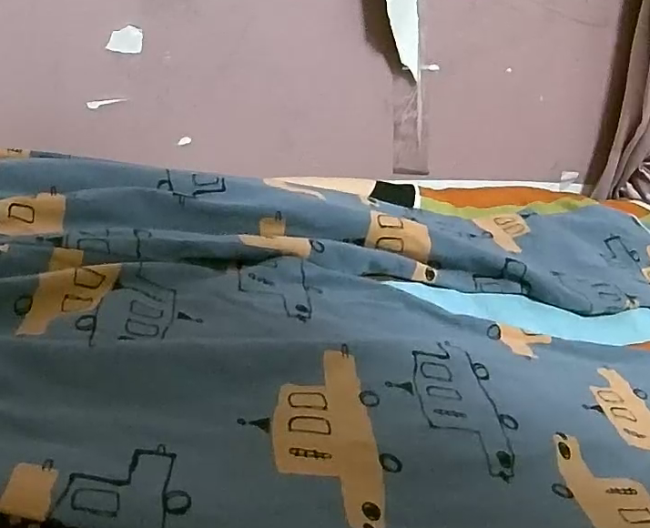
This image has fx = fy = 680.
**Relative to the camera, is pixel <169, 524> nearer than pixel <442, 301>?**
Yes.

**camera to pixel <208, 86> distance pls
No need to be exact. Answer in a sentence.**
It's 21 in away.

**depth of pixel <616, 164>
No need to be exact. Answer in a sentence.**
I'd say 31 in.

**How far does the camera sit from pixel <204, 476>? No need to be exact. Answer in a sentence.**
It's 9 in away.

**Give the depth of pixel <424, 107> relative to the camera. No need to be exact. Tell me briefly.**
Estimated at 26 in.

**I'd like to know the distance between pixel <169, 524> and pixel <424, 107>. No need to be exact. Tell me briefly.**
Approximately 21 in.

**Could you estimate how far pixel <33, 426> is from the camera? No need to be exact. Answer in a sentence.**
I'd estimate 9 in.

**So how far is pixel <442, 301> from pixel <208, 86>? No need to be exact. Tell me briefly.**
10 in or so.

